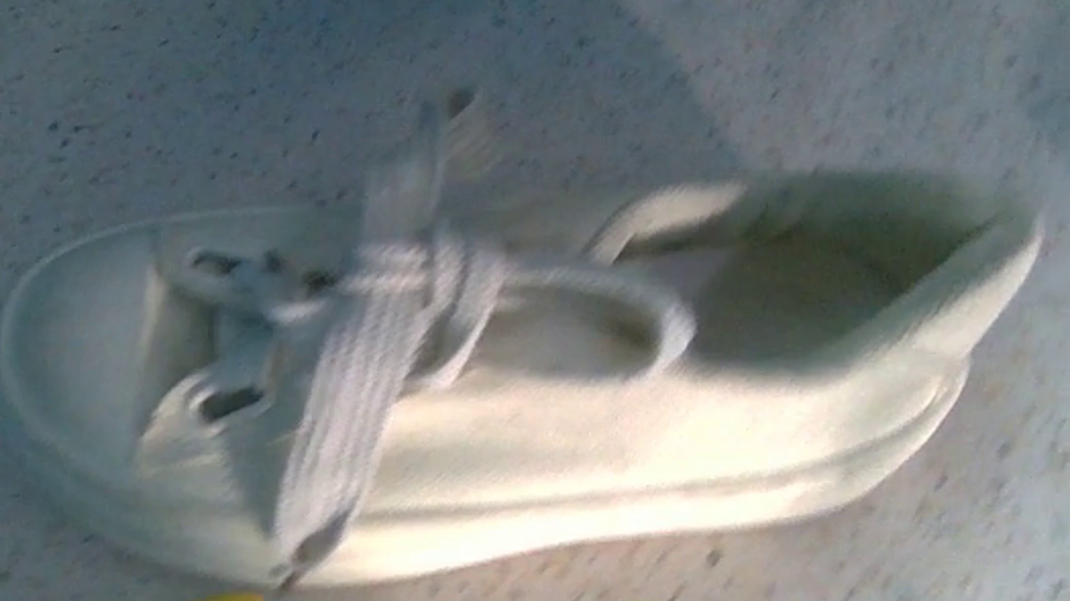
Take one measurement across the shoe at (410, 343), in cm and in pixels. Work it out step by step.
Physical size ~ 22.5 cm
Endpoints: (2, 403), (1036, 252)
Apparent size = sqrt((1036 - 2)**2 + (403 - 252)**2) = 1045 px
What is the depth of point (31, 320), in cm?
19.7
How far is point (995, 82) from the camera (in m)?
0.265
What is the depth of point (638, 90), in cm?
27.4
